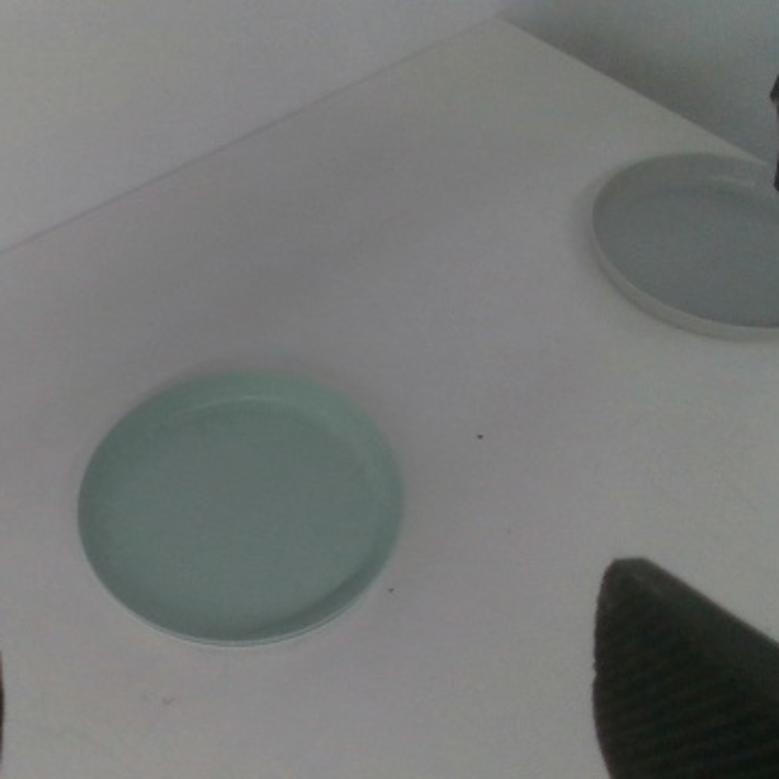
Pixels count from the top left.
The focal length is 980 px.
width across the mint green bowl @ 239,509 = 18 cm
the mint green bowl @ 239,509 distance to camera = 57 cm
the grey bowl @ 723,243 distance from lens = 69 cm
